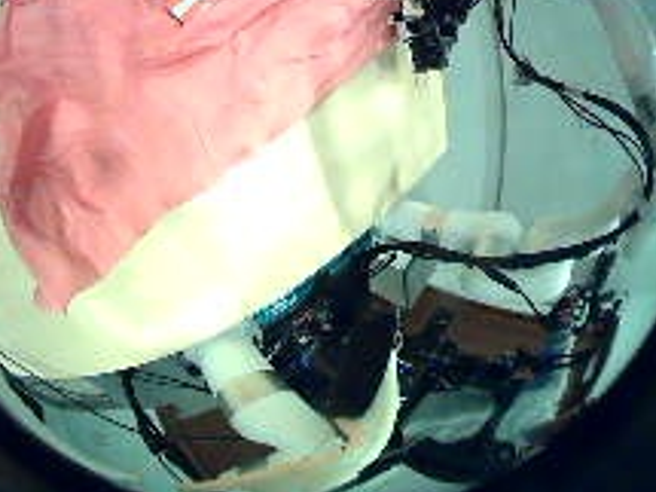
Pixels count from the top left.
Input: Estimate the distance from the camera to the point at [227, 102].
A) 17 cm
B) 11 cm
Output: A
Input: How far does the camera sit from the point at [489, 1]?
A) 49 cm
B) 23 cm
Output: A
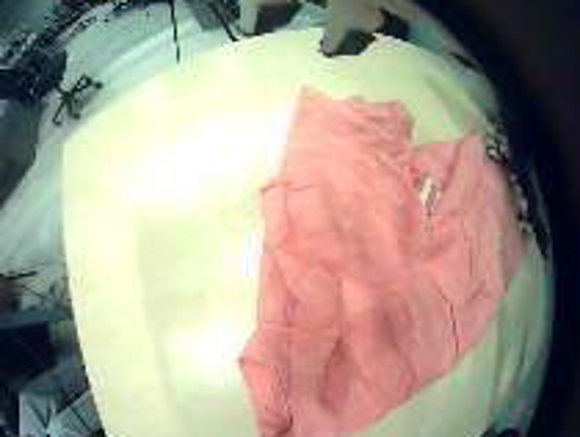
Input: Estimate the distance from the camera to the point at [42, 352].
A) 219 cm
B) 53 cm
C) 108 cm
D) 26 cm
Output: B
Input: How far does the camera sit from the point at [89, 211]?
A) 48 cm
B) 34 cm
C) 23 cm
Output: C
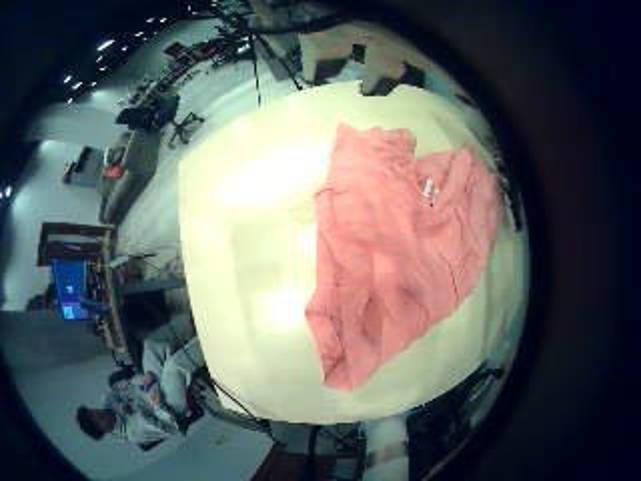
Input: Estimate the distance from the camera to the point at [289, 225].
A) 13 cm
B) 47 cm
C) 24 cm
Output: C
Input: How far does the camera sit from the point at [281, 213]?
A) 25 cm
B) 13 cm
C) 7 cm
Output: A
